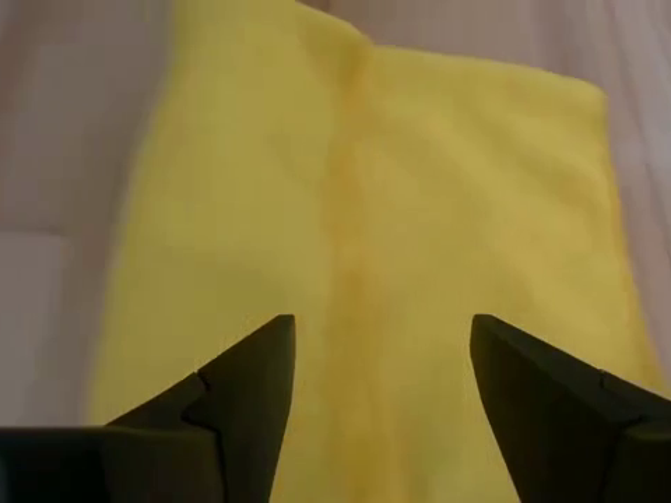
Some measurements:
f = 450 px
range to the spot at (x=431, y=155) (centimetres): 20.0
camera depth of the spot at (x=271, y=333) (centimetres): 9.4
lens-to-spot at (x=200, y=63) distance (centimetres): 16.7
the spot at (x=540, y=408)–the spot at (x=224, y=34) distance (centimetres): 16.2
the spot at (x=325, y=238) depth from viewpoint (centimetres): 16.8
